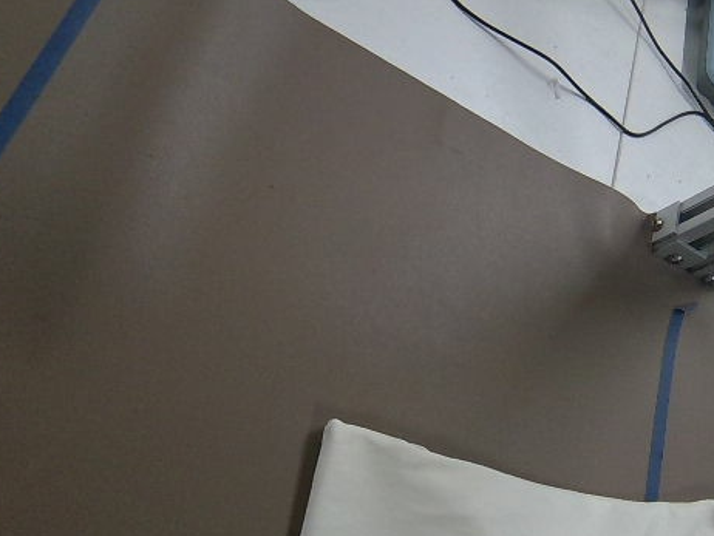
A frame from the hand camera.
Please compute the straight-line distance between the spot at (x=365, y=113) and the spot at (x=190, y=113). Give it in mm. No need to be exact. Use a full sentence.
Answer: Going straight from the spot at (x=365, y=113) to the spot at (x=190, y=113) covers 101 millimeters.
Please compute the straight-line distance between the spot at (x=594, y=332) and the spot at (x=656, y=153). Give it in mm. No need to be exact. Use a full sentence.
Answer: Going straight from the spot at (x=594, y=332) to the spot at (x=656, y=153) covers 318 millimeters.
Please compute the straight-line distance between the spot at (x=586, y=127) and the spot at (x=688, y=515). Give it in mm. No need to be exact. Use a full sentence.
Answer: Going straight from the spot at (x=586, y=127) to the spot at (x=688, y=515) covers 365 millimeters.
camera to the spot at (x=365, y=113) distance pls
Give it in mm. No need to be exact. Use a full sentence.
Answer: Relative to the camera, the spot at (x=365, y=113) sits at a depth of 425 millimeters.
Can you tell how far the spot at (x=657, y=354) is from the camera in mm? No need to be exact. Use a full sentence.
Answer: In camera coordinates, the spot at (x=657, y=354) has a depth of 453 millimeters.
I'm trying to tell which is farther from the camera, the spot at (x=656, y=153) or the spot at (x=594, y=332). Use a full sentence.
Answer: Ranking the spot at (x=656, y=153) and the spot at (x=594, y=332) by depth, the farther comes out as the spot at (x=656, y=153).
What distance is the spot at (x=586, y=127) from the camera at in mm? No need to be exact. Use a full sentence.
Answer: From where the picture was taken, the spot at (x=586, y=127) is about 654 millimeters away.
